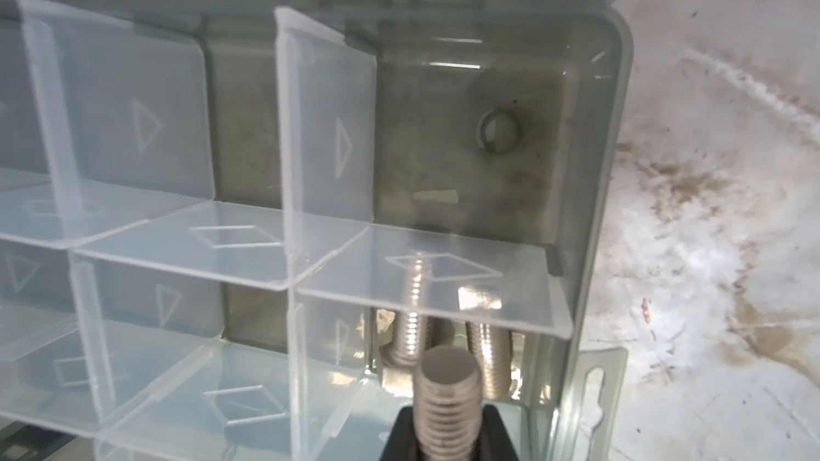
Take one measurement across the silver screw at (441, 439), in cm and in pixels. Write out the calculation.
Real size ≈ 1.3 cm
Endpoints: (417, 439), (476, 440)
Size in the image = √((476 − 417)² + (440 − 439)²) = 59 px
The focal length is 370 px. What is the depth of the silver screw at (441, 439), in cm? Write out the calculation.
Depth = focal length × real size ÷ size in the image = 370 × 1.3 ÷ 59 = 8.2 cm
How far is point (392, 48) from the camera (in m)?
0.133
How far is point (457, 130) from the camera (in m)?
0.135
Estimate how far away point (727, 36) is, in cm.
11.4
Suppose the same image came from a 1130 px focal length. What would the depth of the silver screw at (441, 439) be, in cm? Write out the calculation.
Depth = focal length × real size ÷ size in the image = 1130 × 1.3 ÷ 59 = 24.9 cm
